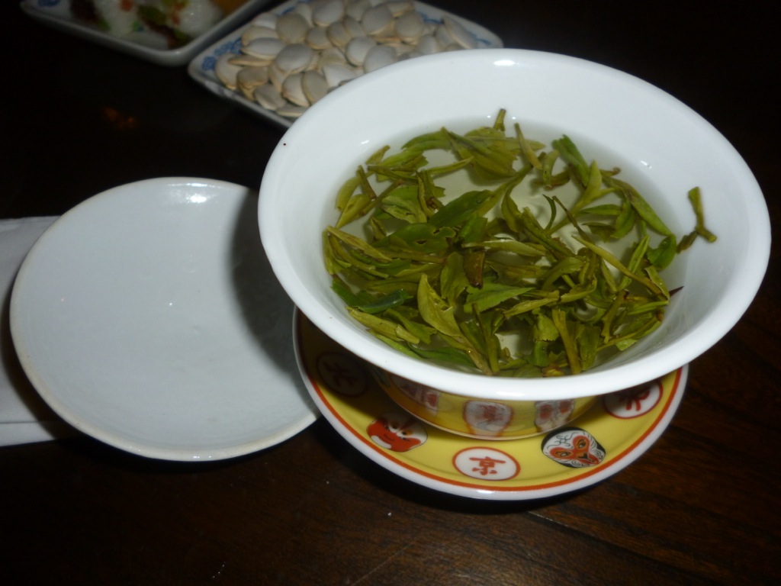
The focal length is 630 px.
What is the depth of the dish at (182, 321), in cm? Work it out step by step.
Opposite edges: (9, 319), (292, 319)
Actual size ≈ 8.4 cm
Apparent size = 292 − 9 = 283 px
Distance from the camera = focal length × actual size / apparent size = 630 × 8.4 / 283 = 18.7 cm
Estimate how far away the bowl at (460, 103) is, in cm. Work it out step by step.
Opposite edges: (261, 241), (772, 241)
Actual size ≈ 13.2 cm
Apparent size = 772 − 261 = 511 px
Distance from the camera = focal length × actual size / apparent size = 630 × 13.2 / 511 = 16.3 cm
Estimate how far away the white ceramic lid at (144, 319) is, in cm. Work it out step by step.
Opposite edges: (9, 319), (292, 319)
Actual size ≈ 8.4 cm
Apparent size = 292 − 9 = 283 px
Distance from the camera = focal length × actual size / apparent size = 630 × 8.4 / 283 = 18.7 cm
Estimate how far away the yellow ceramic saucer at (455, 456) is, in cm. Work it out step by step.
Opposite edges: (294, 353), (677, 410)
Actual size ≈ 11.2 cm
Apparent size = √((677 − 294)² + (410 − 353)²) = 387 px
Distance from the camera = focal length × actual size / apparent size = 630 × 11.2 / 387 = 18.2 cm
